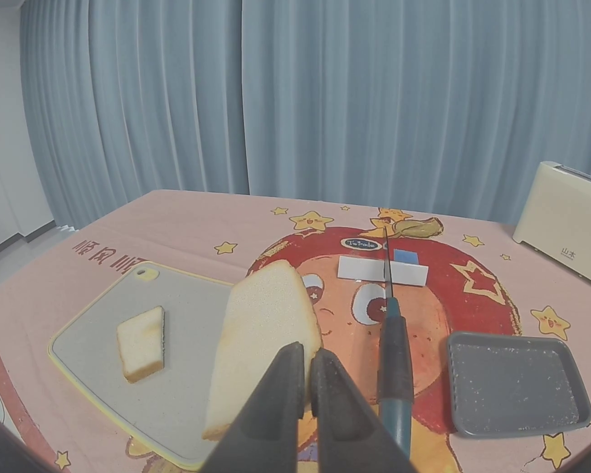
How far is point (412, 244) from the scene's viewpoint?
36.2cm

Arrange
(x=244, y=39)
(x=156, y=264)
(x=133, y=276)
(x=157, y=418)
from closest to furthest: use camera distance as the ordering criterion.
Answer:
(x=157, y=418) < (x=133, y=276) < (x=156, y=264) < (x=244, y=39)

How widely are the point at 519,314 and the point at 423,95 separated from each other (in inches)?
32.22

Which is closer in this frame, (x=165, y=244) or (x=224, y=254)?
(x=224, y=254)

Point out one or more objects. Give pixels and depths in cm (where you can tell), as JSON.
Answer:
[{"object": "dark knife", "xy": [393, 352], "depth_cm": 14.3}, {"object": "dark grey rectangular tray", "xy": [515, 385]}]

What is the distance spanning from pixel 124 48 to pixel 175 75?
479 mm

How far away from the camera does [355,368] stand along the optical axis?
0.193 m

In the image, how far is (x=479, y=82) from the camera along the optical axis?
0.619 meters

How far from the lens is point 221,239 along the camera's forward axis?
40.1 cm

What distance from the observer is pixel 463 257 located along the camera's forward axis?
0.320 m

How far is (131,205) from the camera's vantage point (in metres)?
0.568

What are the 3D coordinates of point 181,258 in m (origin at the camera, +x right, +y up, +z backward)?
(-0.180, -0.035, -0.354)

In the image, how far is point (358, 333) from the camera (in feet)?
0.745

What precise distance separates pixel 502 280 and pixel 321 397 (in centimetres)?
35.4

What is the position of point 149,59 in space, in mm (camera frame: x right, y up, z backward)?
(-794, 930, -952)

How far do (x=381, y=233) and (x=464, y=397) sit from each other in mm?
286

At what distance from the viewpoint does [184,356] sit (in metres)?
0.205

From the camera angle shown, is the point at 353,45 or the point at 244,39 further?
the point at 244,39
